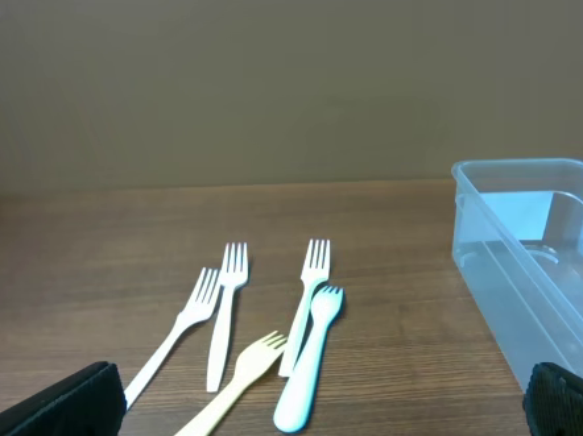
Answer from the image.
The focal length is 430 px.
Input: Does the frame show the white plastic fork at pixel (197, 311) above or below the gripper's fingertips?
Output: The white plastic fork at pixel (197, 311) appears above the gripper's fingertips in the frame.
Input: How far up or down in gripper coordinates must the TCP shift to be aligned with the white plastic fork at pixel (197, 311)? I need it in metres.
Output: You'd move 0.157 m down.
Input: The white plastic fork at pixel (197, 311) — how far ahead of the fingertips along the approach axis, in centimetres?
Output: Estimated 23.7 cm.
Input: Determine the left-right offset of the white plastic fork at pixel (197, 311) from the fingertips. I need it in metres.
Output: My estimate is 0.116 m left.
